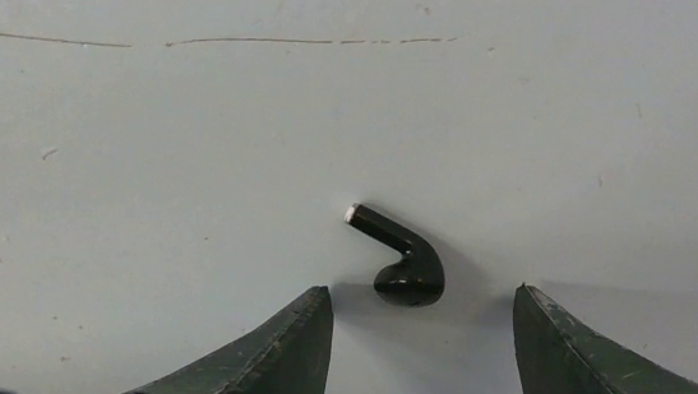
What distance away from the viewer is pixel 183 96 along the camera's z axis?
0.458 ft

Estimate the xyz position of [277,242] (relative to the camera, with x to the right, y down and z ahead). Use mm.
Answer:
(-18, 12, 149)

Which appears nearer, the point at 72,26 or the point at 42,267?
the point at 72,26

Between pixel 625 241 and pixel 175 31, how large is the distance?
0.123 metres

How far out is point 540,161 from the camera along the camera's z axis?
0.436 feet

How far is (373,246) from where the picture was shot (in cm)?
14.6

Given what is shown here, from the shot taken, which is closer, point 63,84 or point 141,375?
point 63,84

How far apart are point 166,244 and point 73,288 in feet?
0.103

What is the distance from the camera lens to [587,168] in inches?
5.19

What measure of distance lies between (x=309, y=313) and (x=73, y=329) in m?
0.085

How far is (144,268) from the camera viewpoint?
0.512 ft

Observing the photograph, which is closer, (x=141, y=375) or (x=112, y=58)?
(x=112, y=58)

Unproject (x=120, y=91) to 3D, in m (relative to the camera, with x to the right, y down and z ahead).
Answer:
(-0.054, -0.025, 0.141)

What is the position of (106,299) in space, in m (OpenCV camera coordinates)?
(-0.067, 0.029, 0.161)

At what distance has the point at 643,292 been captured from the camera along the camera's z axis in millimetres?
140

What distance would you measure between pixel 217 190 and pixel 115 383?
0.072 metres

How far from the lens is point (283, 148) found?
140 millimetres

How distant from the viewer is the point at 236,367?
3.53 inches

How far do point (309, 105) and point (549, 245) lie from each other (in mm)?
71

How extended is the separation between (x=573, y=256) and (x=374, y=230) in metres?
0.054

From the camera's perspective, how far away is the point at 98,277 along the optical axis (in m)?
0.159
